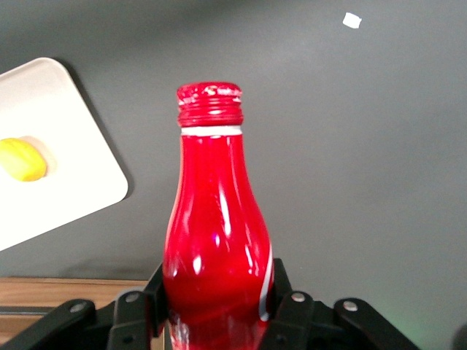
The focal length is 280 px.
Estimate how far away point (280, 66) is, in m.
0.48
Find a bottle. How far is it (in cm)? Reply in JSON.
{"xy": [217, 270], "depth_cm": 11.0}
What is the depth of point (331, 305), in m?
0.61
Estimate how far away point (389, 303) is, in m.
0.62
